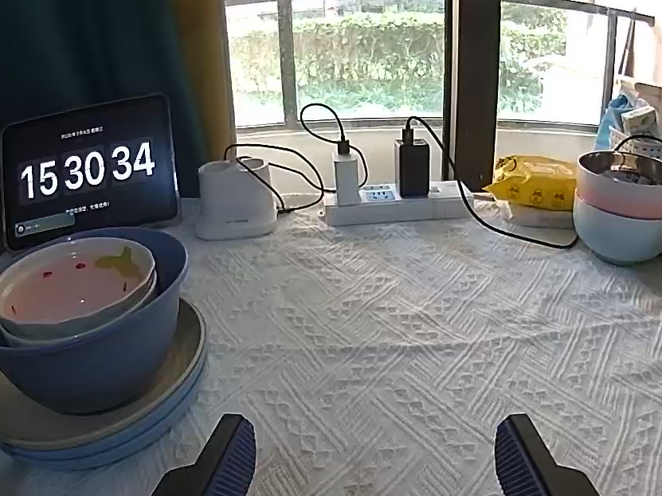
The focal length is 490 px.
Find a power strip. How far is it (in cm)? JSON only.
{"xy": [379, 201], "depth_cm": 59.4}
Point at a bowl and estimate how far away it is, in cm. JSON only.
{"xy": [622, 241], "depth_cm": 45.8}
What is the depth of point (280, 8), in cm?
179.7
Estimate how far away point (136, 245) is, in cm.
32.9
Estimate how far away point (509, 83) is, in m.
2.059
